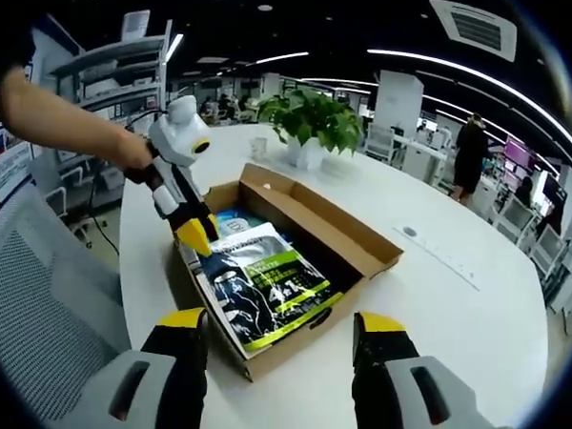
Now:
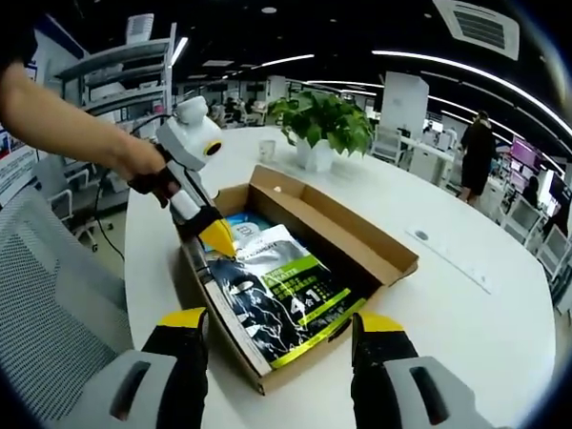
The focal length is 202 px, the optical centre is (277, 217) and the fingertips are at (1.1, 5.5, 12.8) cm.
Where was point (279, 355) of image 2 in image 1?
[254, 338]
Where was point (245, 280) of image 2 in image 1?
[228, 270]
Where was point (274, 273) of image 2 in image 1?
[256, 265]
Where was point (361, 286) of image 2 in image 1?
[342, 278]
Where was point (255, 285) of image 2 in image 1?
[237, 275]
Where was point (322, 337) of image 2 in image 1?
[298, 325]
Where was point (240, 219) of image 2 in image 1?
[230, 215]
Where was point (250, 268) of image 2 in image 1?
[235, 260]
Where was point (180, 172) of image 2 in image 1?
[166, 168]
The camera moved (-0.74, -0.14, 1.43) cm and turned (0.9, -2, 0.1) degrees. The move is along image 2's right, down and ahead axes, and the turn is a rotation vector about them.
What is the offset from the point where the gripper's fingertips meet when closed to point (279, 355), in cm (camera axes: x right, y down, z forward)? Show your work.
Match in image 1: (254, 338)
Lens distortion: too large to triangulate
Depth by eye ≈ 13.9 cm
Right of the camera ≈ 0.2 cm
Down from the camera ≈ 11.4 cm
Offset = (right, down, depth) - fingertips = (0.2, 11.4, 13.9) - (1.1, 5.5, 12.8) = (-0.9, 5.9, 1.1) cm
Between the fingers? no
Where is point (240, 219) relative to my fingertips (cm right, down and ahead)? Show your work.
Match in image 1: (230, 215)
Lens distortion: small
Without the rotation = (230, 215) rotated by (-0.9, 2, -0.1) degrees = (237, 218)
Shift in x = 237 - 240 = -3 px, too small to triangulate
Depth by eye ≈ 37.2 cm
Right of the camera = (x - centre x) × depth / focal length = (240 - 277) × 37.2 / 202 = -6.8 cm
Down from the camera = (y - centre y) × depth / focal length = (219 - 217) × 37.2 / 202 = 0.4 cm
Offset = (right, down, depth) - fingertips = (-6.8, 0.4, 37.2) - (1.1, 5.5, 12.8) = (-7.9, -5.1, 24.4) cm
Between the fingers? no
